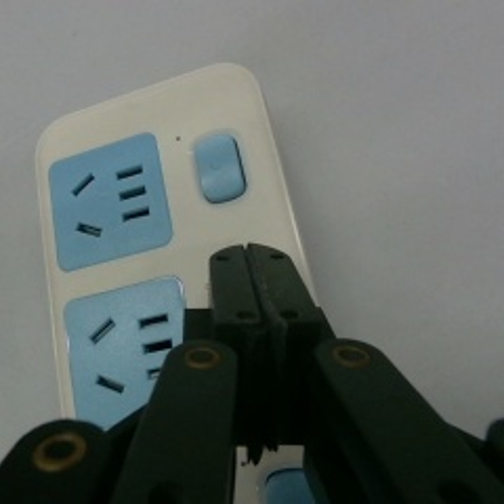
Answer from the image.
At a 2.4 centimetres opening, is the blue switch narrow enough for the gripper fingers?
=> yep
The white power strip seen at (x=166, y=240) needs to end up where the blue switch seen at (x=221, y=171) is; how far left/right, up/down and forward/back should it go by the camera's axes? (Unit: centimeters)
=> 1.4 centimetres right, 1.8 centimetres up, 0.1 centimetres back
